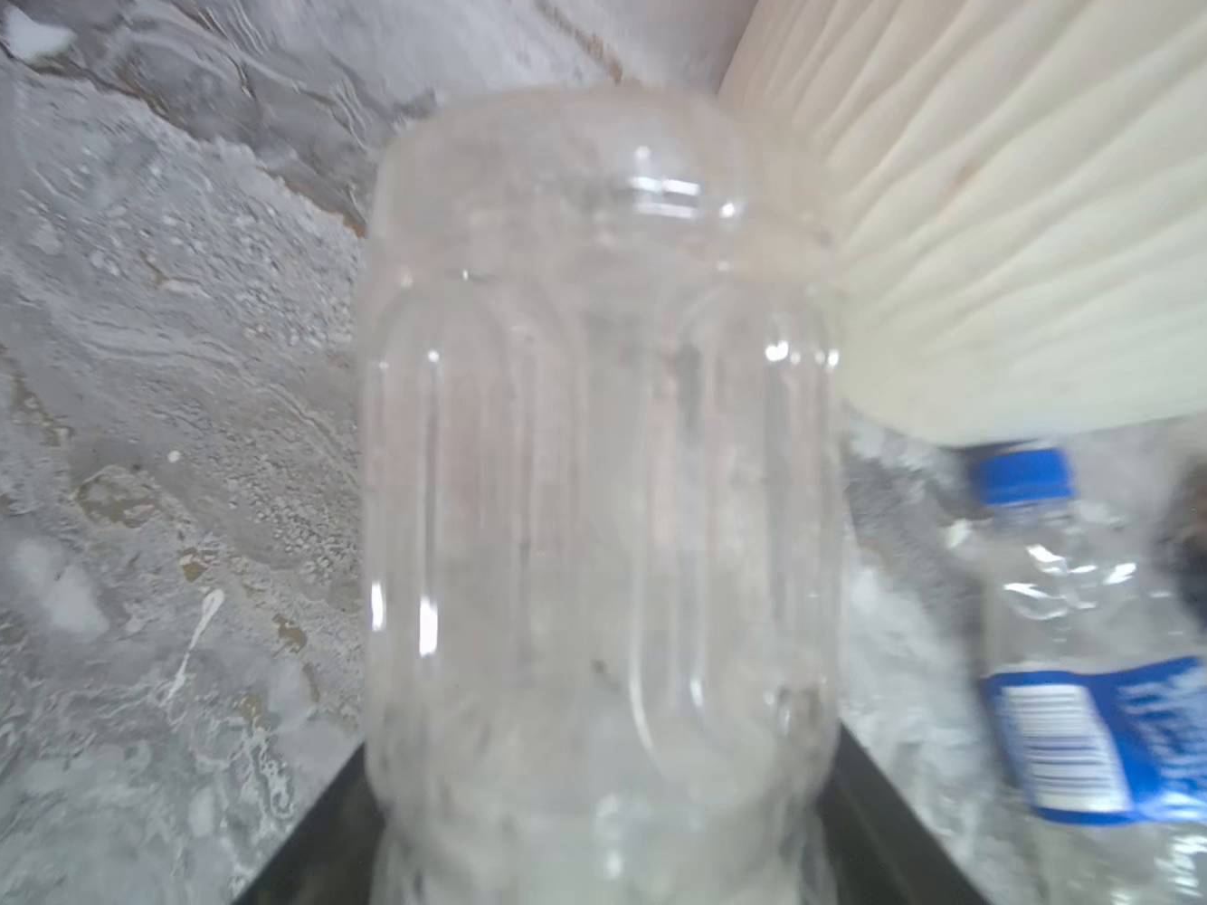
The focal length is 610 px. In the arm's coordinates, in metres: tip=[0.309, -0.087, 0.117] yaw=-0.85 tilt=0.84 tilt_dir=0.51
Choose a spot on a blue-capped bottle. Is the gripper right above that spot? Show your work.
Blue-capped bottle: pixel (1152, 831)
Going straight down, the gripper lands at: (513, 674)
Error right in the picture ~ 0.187 m
Error up in the picture ~ -0.040 m
Picture right, in the arm's axes = (cos(yaw), sin(yaw)) = (cos(-0.85), sin(-0.85)) = (0.660, -0.751)
Picture up, in the arm's axes = (-sin(yaw), cos(yaw)) = (0.751, 0.660)
Move = error right * picture right + error up * picture up = 0.187 * (0.660, -0.751) + (-0.040) * (0.751, 0.660) = (0.093, -0.167) m
Target = tip + move = (0.309, -0.087) + (0.093, -0.167) = (0.402, -0.254) m
Length of the move = sqrt(0.093**2 + (-0.167)**2) = 0.191 m
Lined up (within 0.02 m)? 0.191 >= 0.02, so no
